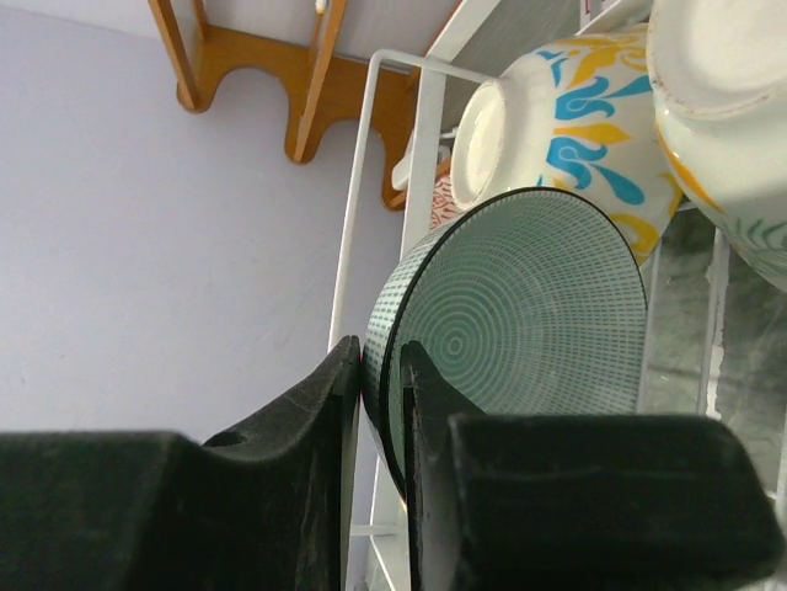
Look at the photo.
(1) The yellow-and-blue bowl at <572, 123> sideways from the fingers: how far? Answer in metres.
Solution: 0.062 metres right.
(2) Sideways adjustment for the teal bowl at <529, 320>? Answer in metres.
Solution: 0.051 metres right.
(3) How much approach distance remains between the fingertips and the yellow-and-blue bowl at <572, 123>? Answer in metres.
Solution: 0.069 metres.
(4) do i go right to grab the dish rack at <354, 185>?
Solution: No.
